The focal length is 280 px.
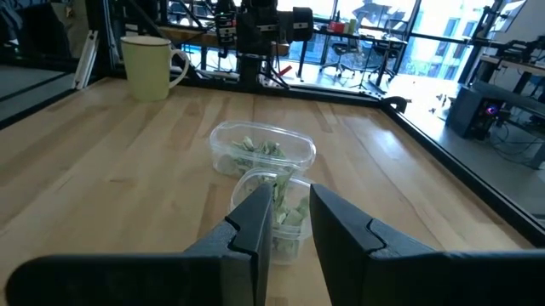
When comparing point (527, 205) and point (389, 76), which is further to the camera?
point (389, 76)

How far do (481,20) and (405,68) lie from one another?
106.8cm

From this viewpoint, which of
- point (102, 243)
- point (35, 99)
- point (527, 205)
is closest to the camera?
point (102, 243)

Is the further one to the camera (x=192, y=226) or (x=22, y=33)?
(x=22, y=33)

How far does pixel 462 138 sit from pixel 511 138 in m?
0.461

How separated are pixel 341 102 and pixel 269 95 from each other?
197 millimetres

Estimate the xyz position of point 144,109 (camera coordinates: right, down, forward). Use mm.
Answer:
(-249, -83, 542)

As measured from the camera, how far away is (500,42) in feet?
11.282

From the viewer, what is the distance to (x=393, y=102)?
0.746 metres

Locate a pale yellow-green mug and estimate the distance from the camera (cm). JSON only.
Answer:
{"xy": [152, 65], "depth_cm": 54.7}

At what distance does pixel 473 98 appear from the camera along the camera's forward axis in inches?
118.80

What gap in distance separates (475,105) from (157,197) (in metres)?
3.590

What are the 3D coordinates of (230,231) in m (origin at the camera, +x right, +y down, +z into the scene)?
(-0.010, 0.019, 0.068)

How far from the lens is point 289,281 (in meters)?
0.250

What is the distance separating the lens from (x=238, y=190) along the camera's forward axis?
0.897 ft

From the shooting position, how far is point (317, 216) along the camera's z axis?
98 millimetres

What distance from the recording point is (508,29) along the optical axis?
334.2 centimetres

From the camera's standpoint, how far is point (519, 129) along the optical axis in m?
2.995
